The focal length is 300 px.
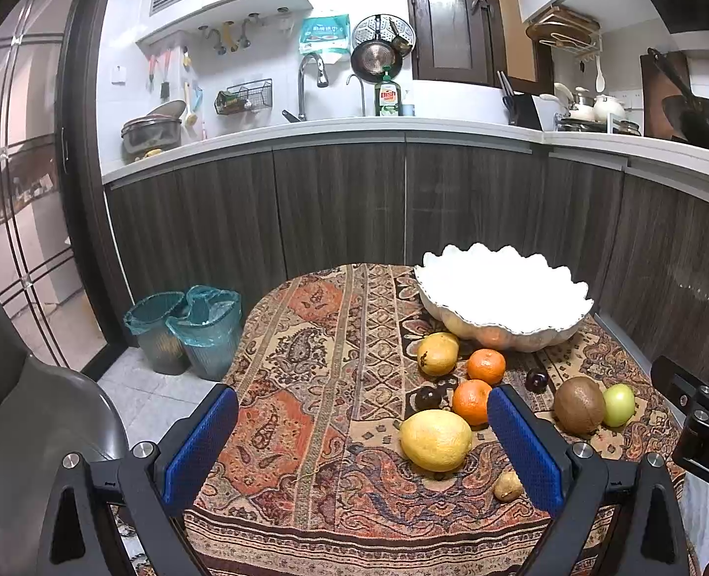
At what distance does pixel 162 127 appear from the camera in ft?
3.22

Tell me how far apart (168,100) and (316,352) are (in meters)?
1.48

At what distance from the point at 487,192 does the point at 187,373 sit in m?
1.26

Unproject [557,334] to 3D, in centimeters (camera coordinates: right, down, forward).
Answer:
(24.6, 5.4, 30.5)

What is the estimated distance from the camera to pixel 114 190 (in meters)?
0.93

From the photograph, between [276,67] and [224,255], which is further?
[276,67]

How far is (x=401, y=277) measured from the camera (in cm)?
57.8

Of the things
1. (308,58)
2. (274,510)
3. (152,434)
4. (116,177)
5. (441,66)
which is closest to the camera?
(274,510)

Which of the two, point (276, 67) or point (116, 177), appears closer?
point (116, 177)

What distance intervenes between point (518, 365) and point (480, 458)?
0.15 metres

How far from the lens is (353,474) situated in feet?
0.74

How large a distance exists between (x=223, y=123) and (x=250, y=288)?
93.7 cm

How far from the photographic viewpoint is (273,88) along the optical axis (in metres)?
1.21

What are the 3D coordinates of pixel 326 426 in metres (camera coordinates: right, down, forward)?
(-0.029, 0.137, 0.277)

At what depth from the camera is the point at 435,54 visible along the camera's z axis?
1.11 m

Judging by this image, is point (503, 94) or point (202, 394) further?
point (503, 94)

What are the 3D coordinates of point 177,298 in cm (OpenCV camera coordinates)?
(-70.3, 3.7, 105.8)

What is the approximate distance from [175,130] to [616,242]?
161.0 cm

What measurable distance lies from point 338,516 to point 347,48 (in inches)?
60.59

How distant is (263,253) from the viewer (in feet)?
3.27

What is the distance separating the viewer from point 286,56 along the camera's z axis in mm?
1123

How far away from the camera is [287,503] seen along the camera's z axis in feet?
0.65

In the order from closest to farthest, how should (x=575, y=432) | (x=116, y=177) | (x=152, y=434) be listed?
(x=575, y=432), (x=152, y=434), (x=116, y=177)
